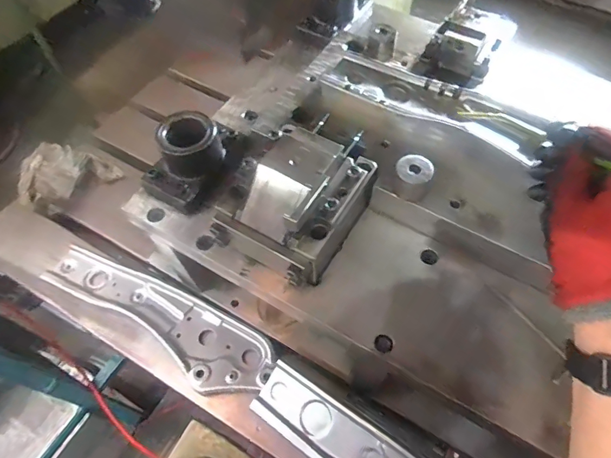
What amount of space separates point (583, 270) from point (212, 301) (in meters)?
0.53

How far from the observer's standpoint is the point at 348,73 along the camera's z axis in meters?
0.58

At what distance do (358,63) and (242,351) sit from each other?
463 millimetres

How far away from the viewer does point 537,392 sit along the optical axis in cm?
40.9

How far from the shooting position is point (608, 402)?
0.29 metres

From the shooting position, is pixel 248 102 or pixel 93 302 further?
pixel 93 302

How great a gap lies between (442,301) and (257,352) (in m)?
0.32

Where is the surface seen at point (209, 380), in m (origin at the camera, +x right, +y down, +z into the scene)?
(-0.141, 0.224, 0.638)

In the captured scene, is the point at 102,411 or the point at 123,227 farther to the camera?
the point at 102,411

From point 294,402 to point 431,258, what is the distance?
258mm

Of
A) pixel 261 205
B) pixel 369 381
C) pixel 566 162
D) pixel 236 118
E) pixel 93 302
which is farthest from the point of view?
pixel 93 302

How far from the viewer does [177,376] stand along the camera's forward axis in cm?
64.3

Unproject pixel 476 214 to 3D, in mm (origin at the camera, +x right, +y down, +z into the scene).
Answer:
(195, -16, 473)

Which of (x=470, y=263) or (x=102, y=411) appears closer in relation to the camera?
(x=470, y=263)

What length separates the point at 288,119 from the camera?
0.55m

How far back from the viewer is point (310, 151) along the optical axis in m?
0.45

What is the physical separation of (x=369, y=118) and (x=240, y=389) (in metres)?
0.43

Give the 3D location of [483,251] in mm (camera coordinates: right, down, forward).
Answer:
(204, 26, 473)

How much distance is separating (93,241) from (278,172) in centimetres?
53.9

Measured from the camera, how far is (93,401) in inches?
41.94

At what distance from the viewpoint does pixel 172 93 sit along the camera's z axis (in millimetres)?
1082

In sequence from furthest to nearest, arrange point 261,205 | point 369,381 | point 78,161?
1. point 78,161
2. point 369,381
3. point 261,205

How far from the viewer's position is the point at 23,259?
806 mm
